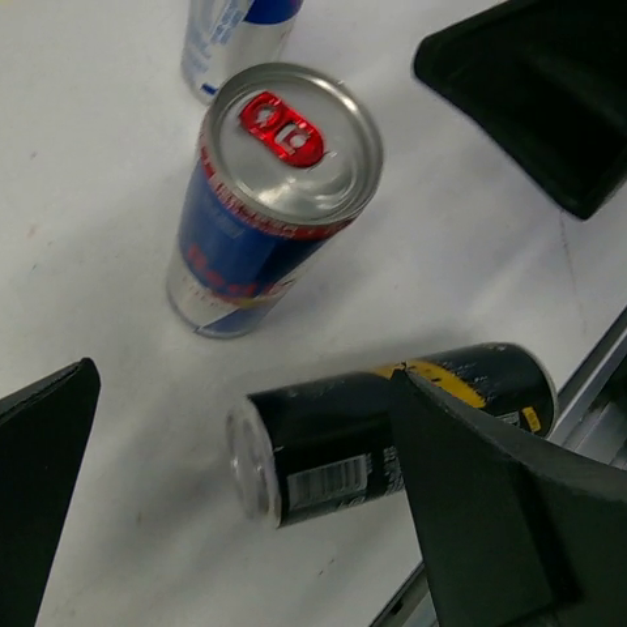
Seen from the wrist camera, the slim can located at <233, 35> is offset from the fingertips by 10mm left.
